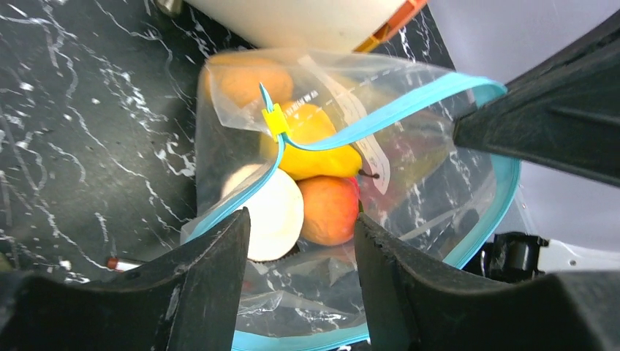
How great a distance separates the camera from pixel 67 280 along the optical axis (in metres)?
0.265

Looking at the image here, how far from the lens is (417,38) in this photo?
550 mm

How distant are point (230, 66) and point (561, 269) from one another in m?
0.467

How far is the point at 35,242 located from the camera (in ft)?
0.839

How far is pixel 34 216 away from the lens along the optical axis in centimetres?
25.7

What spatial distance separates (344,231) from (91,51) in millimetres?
282

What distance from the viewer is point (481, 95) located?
0.451ft

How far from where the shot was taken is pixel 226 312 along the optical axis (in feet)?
0.361

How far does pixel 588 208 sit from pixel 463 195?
0.674 meters

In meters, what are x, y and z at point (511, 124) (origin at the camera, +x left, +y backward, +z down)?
(-0.086, -0.130, -0.022)

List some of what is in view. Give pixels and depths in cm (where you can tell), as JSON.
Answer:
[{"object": "orange fruit", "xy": [245, 80]}, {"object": "white ball", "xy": [275, 212], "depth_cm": 25.1}, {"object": "small yellow slider", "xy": [276, 121]}, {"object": "yellow fruit", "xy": [320, 162], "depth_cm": 26.2}]

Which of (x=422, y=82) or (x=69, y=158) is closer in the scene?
(x=422, y=82)

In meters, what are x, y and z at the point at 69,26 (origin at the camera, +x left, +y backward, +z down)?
(0.210, -0.279, -0.136)

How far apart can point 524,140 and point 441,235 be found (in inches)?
2.73

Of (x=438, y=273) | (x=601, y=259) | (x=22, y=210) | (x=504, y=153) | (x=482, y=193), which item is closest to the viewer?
(x=438, y=273)

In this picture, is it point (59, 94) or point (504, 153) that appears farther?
point (59, 94)

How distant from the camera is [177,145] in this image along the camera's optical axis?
32.2 centimetres

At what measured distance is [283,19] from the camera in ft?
0.794
